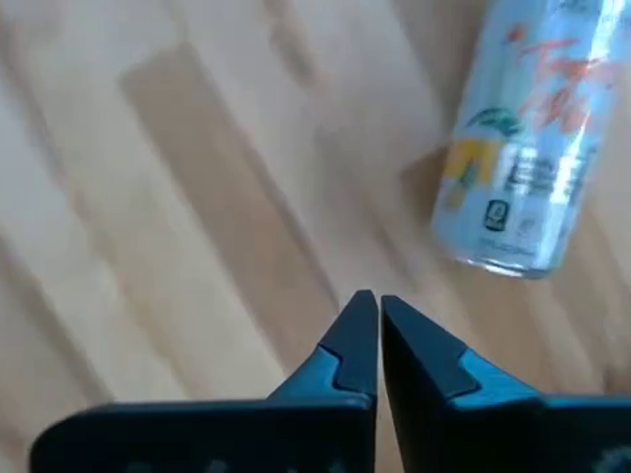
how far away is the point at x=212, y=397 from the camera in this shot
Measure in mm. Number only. 235
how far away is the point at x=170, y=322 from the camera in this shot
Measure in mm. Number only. 229
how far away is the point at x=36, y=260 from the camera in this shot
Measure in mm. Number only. 226
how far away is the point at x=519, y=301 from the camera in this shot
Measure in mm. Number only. 218
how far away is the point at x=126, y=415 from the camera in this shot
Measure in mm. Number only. 35
